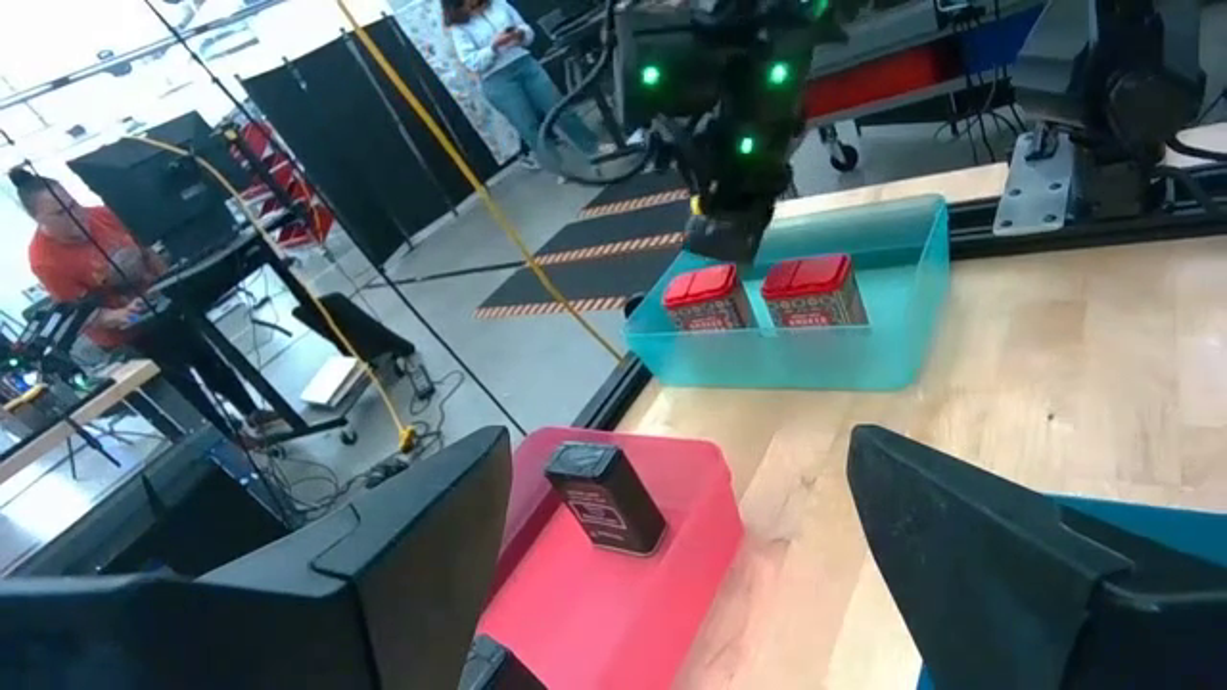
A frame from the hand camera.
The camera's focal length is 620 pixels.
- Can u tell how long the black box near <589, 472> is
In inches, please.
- About 4 inches.
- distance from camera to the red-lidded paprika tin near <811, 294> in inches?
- About 19 inches.
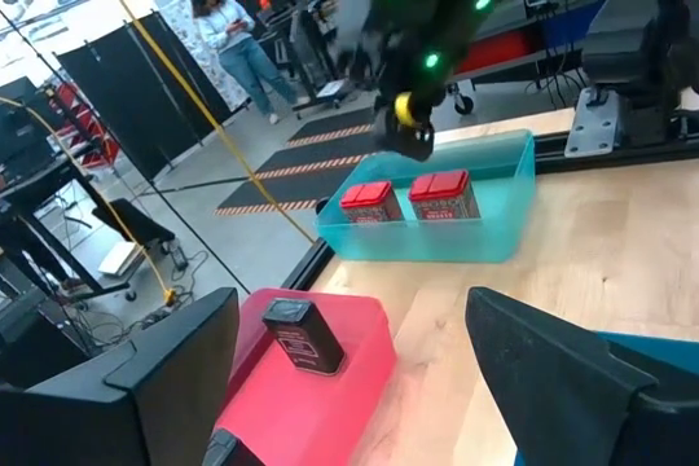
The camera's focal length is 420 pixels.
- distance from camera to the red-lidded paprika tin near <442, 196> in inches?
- About 19 inches.
